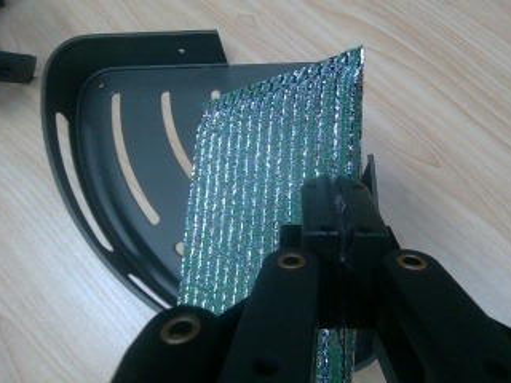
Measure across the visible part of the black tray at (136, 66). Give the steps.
Real size ≈ 16.0 cm
Edges: (84, 234), (192, 31)
Size in pixels = √((192 − 84)² + (234 − 31)²) = 230 px
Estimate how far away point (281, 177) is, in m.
0.15
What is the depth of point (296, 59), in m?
0.28
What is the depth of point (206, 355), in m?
0.05
